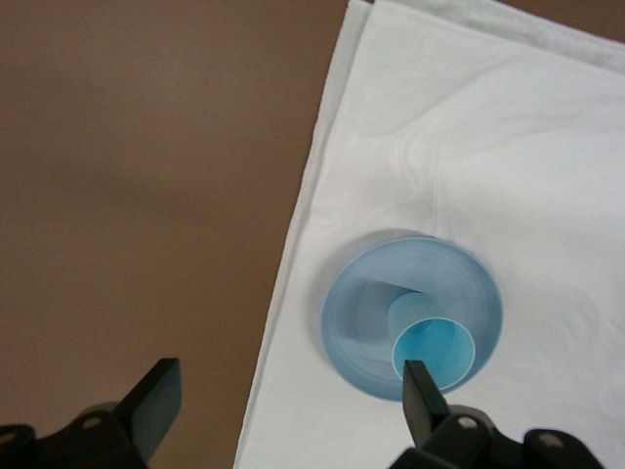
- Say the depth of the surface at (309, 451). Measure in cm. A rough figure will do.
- The surface at (309, 451) sits about 48 cm away.
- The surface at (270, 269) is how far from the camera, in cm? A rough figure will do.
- That's 42 cm.
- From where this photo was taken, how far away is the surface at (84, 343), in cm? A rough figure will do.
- I'd estimate 45 cm.
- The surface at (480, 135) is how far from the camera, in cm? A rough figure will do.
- Estimated at 38 cm.
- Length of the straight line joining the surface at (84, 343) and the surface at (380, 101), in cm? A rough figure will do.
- Looks like 44 cm.
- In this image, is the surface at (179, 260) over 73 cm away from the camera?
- No.
